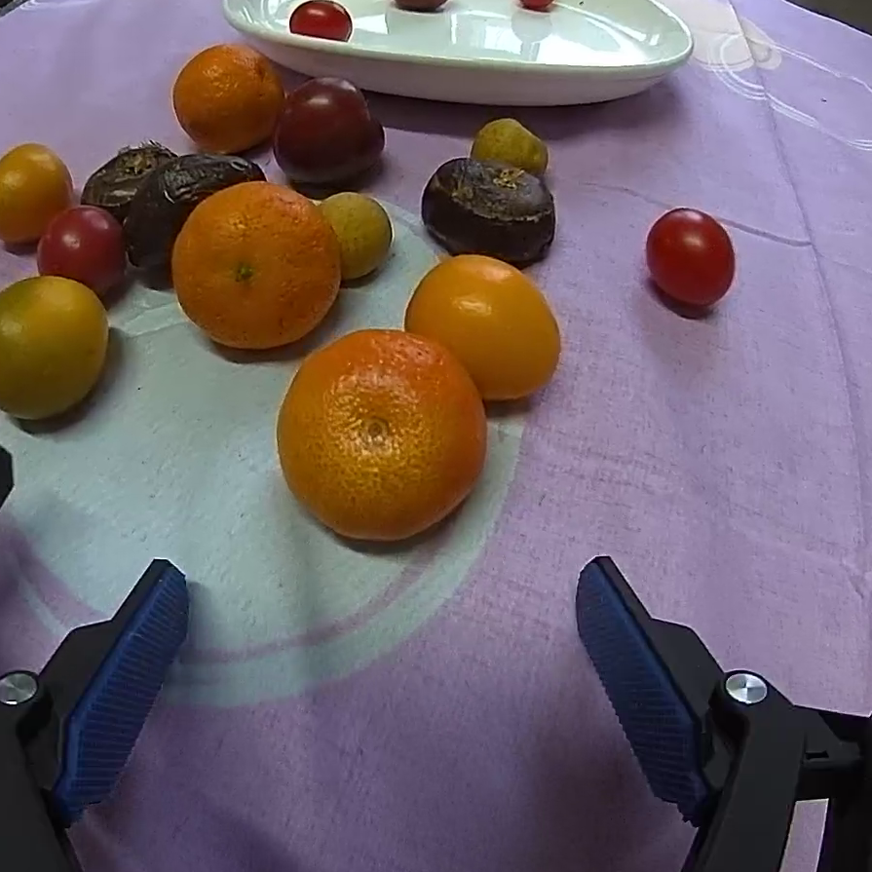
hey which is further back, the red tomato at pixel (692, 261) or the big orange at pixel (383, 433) the red tomato
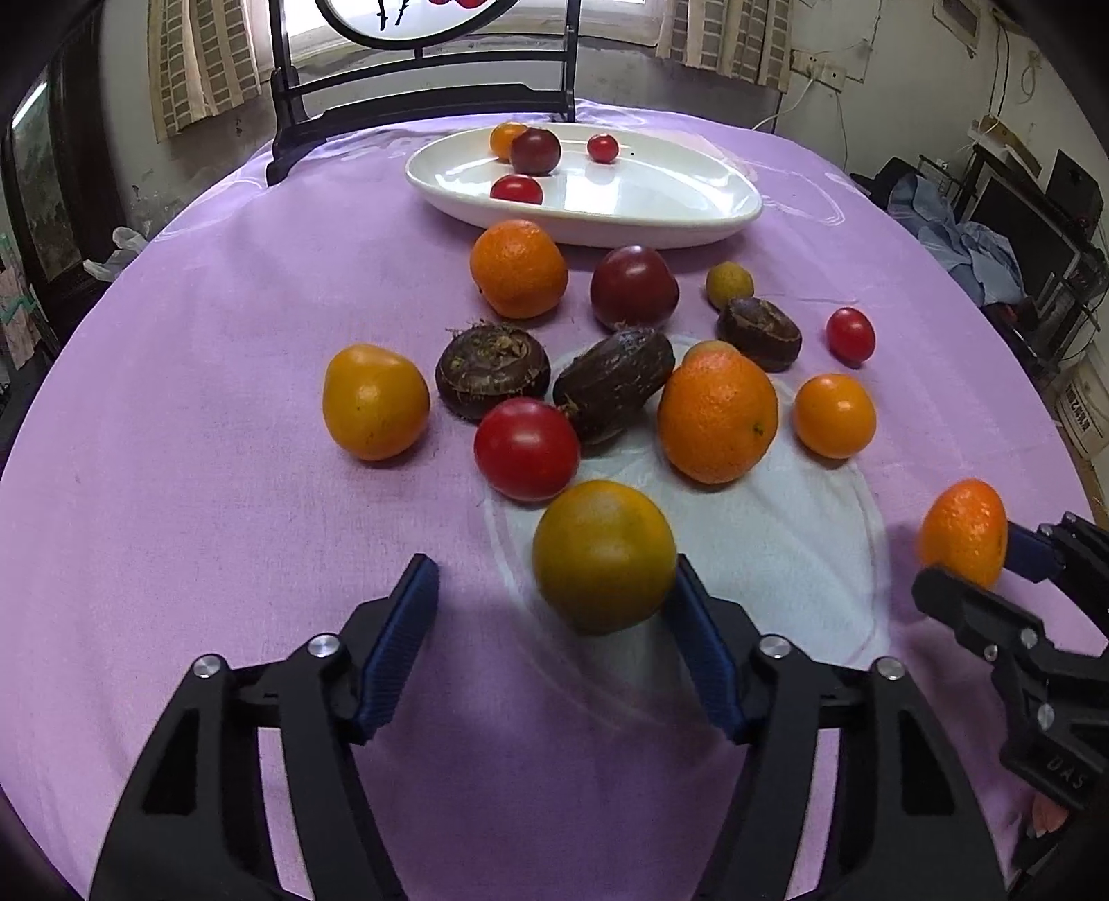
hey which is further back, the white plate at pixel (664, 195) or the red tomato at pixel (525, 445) the white plate
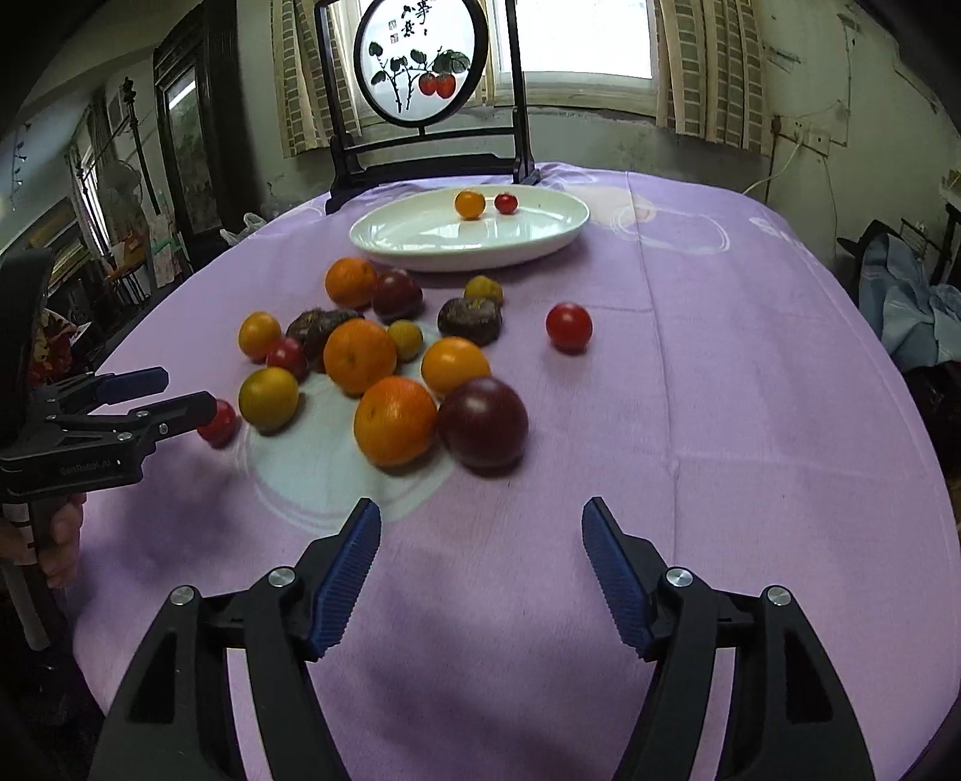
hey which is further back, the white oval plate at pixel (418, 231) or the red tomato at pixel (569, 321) the white oval plate
